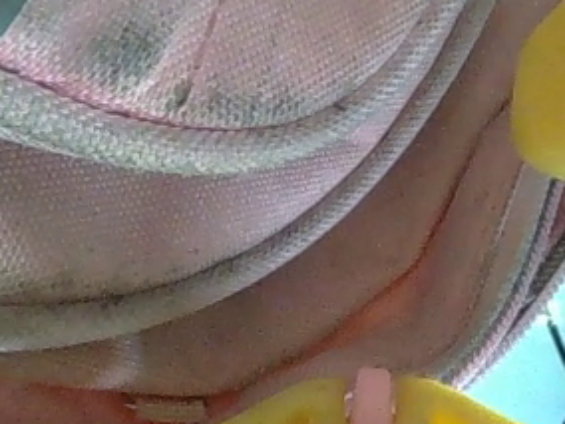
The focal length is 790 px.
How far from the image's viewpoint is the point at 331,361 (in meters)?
0.122

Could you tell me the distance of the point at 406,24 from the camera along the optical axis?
10.1cm

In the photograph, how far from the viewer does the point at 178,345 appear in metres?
0.115

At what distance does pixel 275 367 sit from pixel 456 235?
0.117ft

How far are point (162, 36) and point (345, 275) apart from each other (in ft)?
0.204

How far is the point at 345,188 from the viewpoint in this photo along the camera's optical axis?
4.62 inches

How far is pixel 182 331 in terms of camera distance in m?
0.115

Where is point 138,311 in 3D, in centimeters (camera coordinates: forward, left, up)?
(9.9, 1.7, -1.2)

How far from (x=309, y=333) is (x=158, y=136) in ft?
0.184

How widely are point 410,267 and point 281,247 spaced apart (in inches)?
1.10

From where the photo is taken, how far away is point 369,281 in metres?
0.129

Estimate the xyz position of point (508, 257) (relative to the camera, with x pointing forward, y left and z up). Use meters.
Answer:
(0.121, -0.035, -0.007)

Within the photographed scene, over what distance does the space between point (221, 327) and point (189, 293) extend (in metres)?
0.017

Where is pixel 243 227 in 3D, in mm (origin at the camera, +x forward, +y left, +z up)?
(106, 5, -2)

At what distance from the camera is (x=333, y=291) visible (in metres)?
0.127

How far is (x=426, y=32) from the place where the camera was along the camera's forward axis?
104mm

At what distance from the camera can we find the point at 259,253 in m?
0.111
